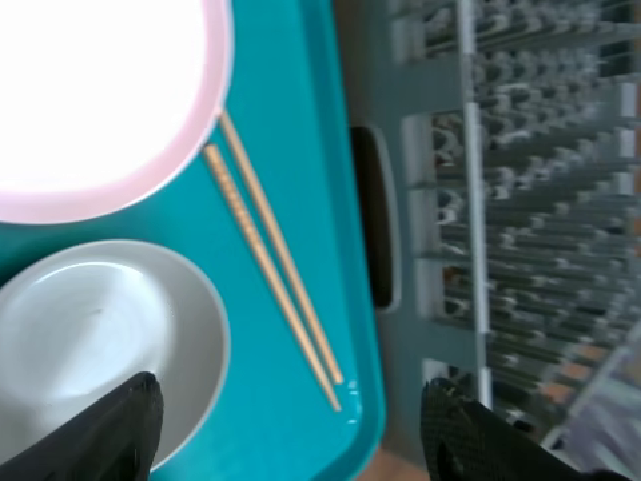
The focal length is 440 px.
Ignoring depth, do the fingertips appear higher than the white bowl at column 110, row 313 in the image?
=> No.
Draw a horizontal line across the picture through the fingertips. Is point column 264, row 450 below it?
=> Yes.
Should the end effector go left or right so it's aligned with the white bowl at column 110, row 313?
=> Left.
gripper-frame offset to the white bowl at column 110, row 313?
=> Left by 9.9 cm, down by 6.5 cm, forward by 12.2 cm.
